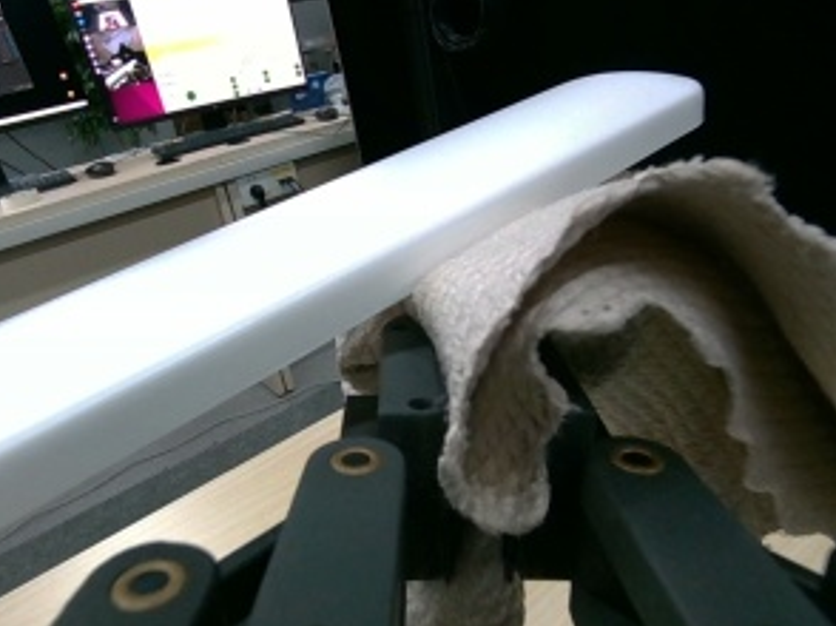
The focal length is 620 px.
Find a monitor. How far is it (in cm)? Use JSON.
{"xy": [189, 41], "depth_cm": 179.5}
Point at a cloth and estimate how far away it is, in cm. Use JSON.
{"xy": [789, 377], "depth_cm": 8.6}
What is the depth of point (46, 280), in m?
1.435
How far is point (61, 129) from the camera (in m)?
1.868
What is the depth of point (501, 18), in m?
1.279
